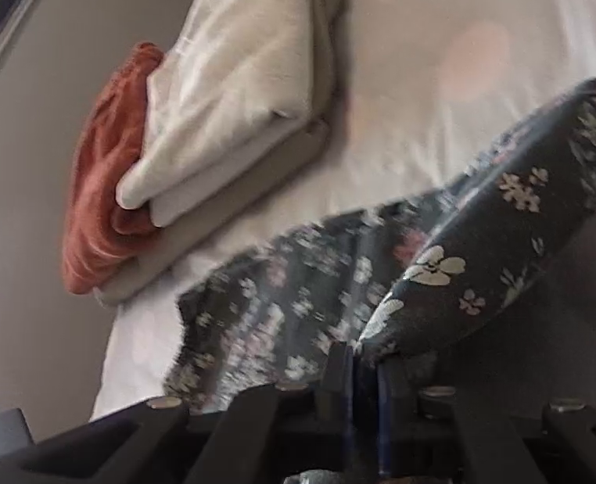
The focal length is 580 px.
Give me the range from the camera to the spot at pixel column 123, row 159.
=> 0.671 metres.
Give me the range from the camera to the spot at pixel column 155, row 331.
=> 0.723 metres.
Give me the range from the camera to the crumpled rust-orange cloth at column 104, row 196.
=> 0.668 metres.
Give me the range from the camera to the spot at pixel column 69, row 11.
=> 1.576 metres.
